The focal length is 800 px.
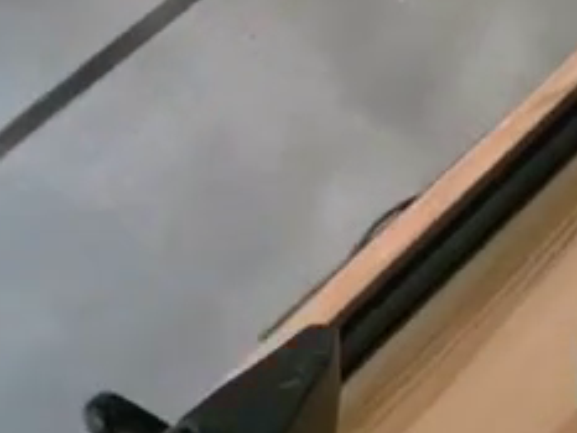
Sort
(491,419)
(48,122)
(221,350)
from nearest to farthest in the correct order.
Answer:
(491,419), (221,350), (48,122)

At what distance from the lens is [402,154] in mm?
1509

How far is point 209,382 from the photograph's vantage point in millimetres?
1408

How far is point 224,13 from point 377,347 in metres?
1.590

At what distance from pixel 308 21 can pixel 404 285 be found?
146.4 centimetres

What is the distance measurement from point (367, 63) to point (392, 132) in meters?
0.193

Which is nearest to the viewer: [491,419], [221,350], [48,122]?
[491,419]

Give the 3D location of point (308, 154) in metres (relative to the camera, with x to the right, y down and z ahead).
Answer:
(0.044, -0.121, 1.584)

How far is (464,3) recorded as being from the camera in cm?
165.7

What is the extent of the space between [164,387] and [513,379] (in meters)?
1.146

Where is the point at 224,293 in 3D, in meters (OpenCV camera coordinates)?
(-0.111, 0.140, 1.489)

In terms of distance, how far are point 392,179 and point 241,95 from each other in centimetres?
41.7

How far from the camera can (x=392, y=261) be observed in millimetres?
385

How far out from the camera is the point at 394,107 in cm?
157.1

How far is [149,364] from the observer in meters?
1.466

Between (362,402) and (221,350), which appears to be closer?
(362,402)

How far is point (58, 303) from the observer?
1603 millimetres

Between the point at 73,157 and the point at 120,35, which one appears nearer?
the point at 73,157

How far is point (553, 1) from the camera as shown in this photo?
1580 millimetres

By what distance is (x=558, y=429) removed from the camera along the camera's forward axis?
335mm

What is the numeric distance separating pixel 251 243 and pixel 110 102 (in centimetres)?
54.2

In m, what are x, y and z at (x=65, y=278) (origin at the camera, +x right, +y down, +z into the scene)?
(-0.424, 0.121, 1.631)

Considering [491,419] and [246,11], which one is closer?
[491,419]
